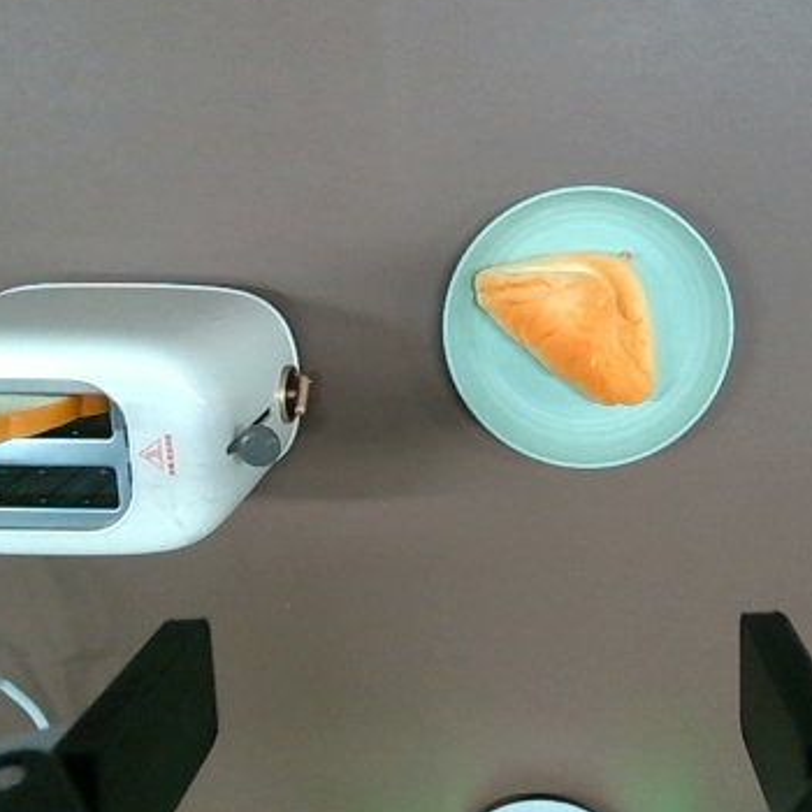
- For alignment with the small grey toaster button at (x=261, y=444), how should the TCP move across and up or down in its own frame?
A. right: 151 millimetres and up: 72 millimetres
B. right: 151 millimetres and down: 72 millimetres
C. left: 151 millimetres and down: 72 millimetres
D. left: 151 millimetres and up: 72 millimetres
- C. left: 151 millimetres and down: 72 millimetres
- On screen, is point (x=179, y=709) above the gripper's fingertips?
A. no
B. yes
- A. no
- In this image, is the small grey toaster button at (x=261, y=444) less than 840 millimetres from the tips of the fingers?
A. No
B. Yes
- B. Yes
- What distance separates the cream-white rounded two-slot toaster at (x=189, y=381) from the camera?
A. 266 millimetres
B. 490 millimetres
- B. 490 millimetres
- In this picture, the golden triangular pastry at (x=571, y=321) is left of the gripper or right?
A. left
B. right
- B. right
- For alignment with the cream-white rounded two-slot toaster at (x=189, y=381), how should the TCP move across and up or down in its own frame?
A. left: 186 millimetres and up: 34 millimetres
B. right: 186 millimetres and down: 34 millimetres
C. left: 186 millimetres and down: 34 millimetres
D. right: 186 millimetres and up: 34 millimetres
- C. left: 186 millimetres and down: 34 millimetres
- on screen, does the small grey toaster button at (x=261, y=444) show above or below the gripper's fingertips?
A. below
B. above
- B. above
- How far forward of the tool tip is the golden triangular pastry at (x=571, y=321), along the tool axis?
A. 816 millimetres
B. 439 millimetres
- B. 439 millimetres
